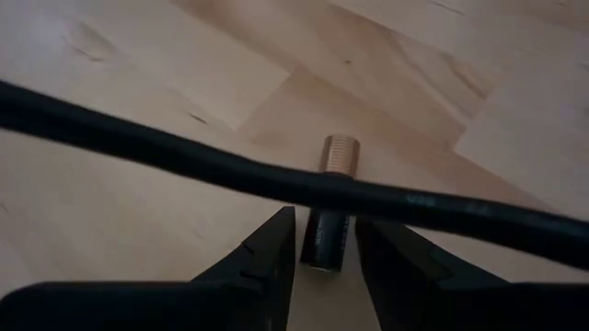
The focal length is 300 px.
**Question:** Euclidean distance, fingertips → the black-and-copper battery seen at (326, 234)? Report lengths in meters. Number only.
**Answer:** 0.010

